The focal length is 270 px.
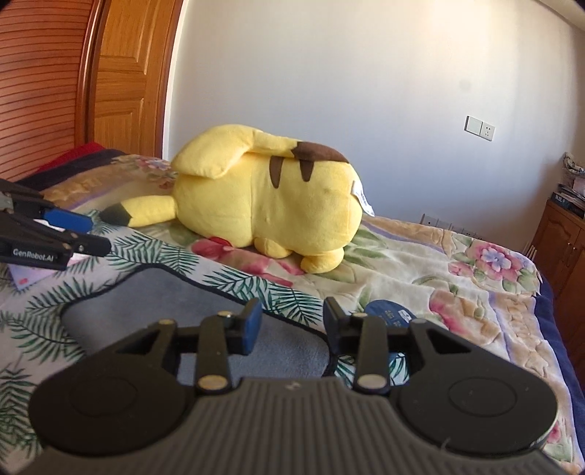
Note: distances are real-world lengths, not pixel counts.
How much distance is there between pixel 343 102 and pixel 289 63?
374 millimetres

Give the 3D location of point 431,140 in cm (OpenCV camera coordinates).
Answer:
(70.3, -51.1, 119.2)

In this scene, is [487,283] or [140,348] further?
[487,283]

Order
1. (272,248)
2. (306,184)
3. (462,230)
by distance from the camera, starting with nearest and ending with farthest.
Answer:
(306,184) → (272,248) → (462,230)

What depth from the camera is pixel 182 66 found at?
1425 millimetres

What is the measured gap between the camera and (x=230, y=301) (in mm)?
339

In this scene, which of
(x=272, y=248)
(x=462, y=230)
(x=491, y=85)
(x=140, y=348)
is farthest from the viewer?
(x=462, y=230)

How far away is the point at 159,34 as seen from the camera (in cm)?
118.5

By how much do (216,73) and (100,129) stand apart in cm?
77.0

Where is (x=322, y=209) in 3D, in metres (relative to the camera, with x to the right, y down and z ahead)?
(0.046, -0.050, 0.442)

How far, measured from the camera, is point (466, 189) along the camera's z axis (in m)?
1.218

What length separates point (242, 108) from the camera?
144.3cm

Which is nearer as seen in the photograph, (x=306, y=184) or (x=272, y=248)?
(x=306, y=184)

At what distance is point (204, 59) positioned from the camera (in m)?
1.368

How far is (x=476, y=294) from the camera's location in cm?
47.8

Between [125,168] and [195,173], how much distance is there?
0.446 meters

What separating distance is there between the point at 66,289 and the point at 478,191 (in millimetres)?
1637

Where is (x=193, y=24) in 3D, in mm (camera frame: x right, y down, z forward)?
(-663, -1426, 1271)

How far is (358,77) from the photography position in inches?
46.50

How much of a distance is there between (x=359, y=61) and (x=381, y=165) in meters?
0.572

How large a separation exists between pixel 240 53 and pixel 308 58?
42.1 cm

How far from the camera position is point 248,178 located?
1.569ft

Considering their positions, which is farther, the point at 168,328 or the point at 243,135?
the point at 243,135
